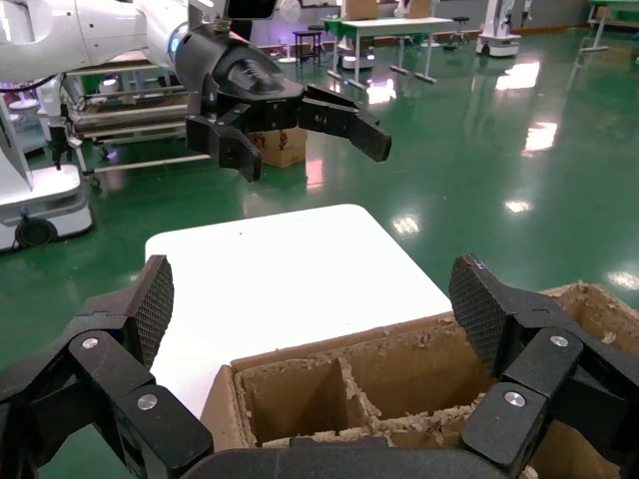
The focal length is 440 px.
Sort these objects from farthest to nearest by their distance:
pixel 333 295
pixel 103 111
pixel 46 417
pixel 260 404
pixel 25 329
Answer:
pixel 103 111 > pixel 25 329 > pixel 333 295 > pixel 260 404 > pixel 46 417

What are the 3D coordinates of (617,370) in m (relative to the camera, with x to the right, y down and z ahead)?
(0.062, 0.027, 0.095)

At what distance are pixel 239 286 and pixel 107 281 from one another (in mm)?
1362

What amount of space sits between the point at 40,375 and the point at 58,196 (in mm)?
2488

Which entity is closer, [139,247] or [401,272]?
[401,272]

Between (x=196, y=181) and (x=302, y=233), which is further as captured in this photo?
(x=196, y=181)

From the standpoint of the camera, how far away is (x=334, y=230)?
3.698 ft

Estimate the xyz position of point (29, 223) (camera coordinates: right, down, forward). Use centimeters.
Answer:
(-152.8, -8.8, 215.6)

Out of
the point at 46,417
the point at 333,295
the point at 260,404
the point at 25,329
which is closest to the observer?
the point at 46,417

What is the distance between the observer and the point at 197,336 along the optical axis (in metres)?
0.800

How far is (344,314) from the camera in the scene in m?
0.865

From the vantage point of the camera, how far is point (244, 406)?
35.7 cm

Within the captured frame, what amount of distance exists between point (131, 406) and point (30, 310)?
2153 millimetres

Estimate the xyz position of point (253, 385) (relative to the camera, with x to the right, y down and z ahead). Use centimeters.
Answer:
(-6.2, 13.4, 39.4)

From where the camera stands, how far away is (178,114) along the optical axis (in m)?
2.871

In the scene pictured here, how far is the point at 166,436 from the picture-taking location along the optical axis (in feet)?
0.230

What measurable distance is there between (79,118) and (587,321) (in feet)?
9.627

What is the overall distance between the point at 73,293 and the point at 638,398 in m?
2.193

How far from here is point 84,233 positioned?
7.711 feet

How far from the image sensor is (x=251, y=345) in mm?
787

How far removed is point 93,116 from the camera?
8.711 ft

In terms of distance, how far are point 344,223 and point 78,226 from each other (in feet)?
6.029

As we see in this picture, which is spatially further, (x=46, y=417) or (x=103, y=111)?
(x=103, y=111)
